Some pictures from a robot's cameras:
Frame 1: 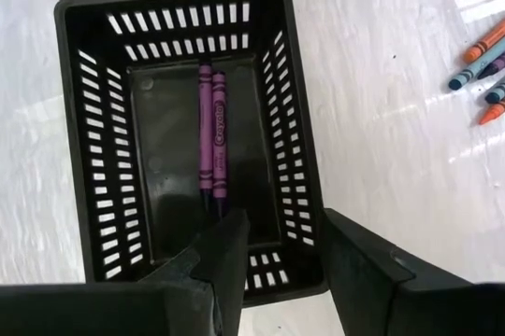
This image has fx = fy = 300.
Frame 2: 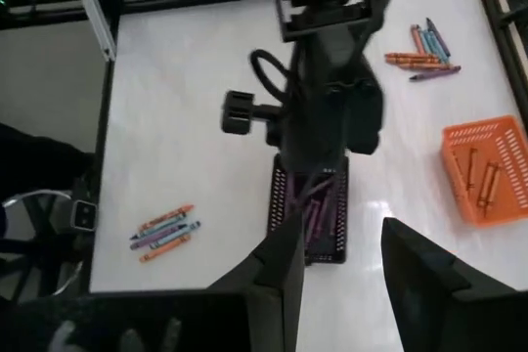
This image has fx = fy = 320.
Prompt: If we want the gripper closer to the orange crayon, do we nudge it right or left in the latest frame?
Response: left

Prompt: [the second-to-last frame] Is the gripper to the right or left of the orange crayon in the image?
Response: left

